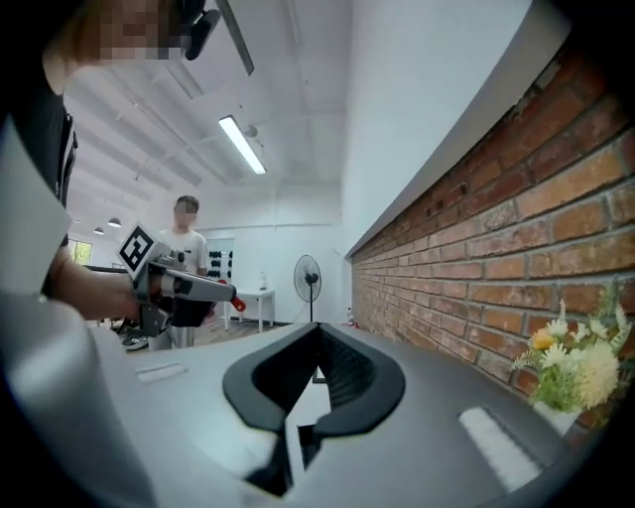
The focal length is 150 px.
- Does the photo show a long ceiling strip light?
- Yes.
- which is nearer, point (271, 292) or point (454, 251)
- Point (454, 251).
